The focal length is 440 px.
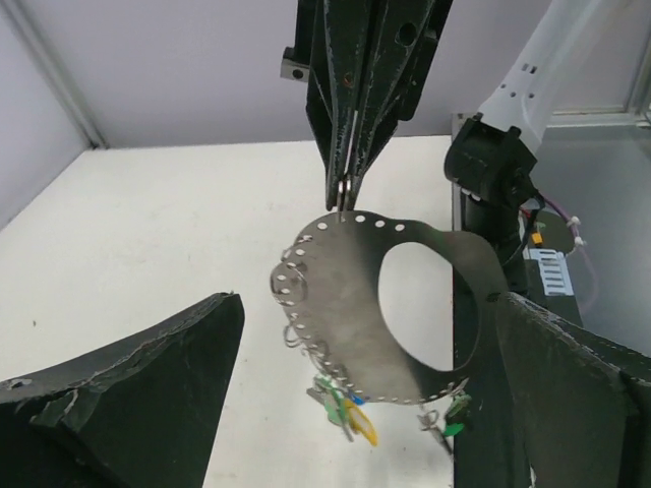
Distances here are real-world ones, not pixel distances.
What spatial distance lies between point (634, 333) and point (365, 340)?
33.4 cm

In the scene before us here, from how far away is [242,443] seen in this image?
0.408 m

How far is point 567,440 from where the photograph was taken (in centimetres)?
9.0

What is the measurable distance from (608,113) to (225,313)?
0.767 m

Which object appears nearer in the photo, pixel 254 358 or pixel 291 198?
pixel 254 358

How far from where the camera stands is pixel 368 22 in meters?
0.195

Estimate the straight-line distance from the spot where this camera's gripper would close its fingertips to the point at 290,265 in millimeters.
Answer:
78

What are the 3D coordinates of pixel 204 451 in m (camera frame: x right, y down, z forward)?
(-0.032, 0.057, 0.123)

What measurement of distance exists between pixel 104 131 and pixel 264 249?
53.3 centimetres

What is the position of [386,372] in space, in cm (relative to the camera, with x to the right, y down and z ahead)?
(3.4, 7.2, 24.3)

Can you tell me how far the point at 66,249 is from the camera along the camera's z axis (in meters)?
0.670

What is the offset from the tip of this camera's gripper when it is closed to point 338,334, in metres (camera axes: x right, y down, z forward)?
(-0.007, 0.029, 0.086)

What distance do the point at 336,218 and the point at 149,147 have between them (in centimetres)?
81.0

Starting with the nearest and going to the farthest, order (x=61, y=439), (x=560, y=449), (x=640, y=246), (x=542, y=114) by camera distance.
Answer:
(x=61, y=439) < (x=560, y=449) < (x=542, y=114) < (x=640, y=246)

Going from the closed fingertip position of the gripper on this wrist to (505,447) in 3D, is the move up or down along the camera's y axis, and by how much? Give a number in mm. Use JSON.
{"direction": "down", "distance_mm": 154}

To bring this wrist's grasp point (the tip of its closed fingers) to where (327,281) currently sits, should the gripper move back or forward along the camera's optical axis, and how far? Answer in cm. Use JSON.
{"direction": "forward", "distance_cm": 7.4}

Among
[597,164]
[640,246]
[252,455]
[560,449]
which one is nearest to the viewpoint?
[560,449]

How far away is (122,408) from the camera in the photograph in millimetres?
84

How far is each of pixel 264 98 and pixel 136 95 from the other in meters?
0.244

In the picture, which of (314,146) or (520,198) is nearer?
(520,198)

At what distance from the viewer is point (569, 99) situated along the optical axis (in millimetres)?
681

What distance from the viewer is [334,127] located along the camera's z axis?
20.7 centimetres

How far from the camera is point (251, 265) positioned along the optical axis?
576 mm

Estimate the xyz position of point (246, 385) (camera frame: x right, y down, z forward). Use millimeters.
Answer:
(-78, 142, 451)

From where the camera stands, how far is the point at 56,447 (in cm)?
6.7

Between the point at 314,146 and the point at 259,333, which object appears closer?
the point at 259,333

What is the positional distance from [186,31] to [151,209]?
0.301 m
